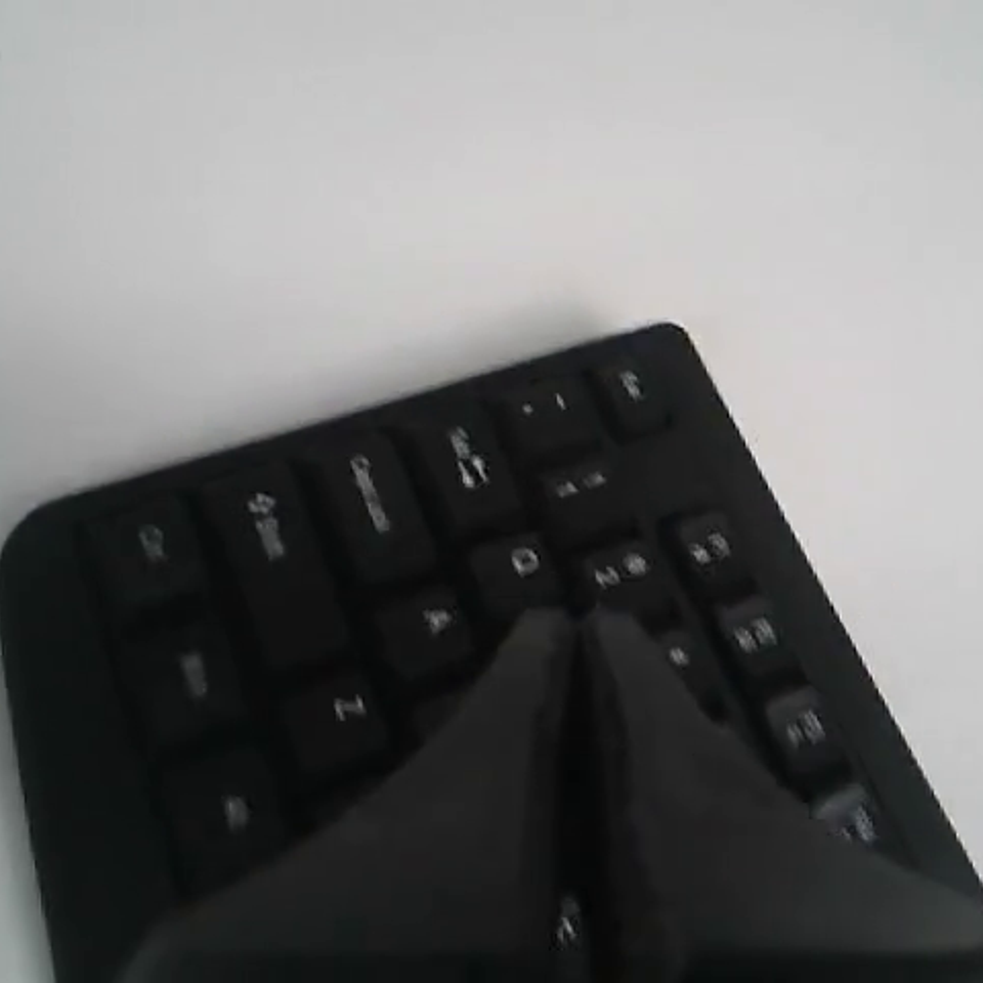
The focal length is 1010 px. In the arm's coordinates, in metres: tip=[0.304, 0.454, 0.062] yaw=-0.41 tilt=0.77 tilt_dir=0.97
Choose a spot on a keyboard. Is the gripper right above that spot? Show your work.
Keyboard: at (242, 629)
Where the gripper would land: (483, 787)
Gap right in the image ≈ -0.045 m
Gap up in the image ≈ 0.023 m
Image right, in the arm's axes = (cos(yaw), sin(yaw)) = (cos(-0.41), sin(-0.41)) = (0.917, -0.399)
Image up, in the arm's axes = (-sin(yaw), cos(yaw)) = (0.399, 0.917)
Move = gap right * image right + gap up * image up = -0.045 * (0.917, -0.399) + 0.023 * (0.399, 0.917) = (-0.032, 0.039) m
New position = tip + move = (0.304, 0.454) + (-0.032, 0.039) = (0.272, 0.493) m
Distance to move = sqrt((-0.032)^2 + 0.039^2) = 0.050 m
Lined up (within 0.02 m)? 0.050 >= 0.02, so no
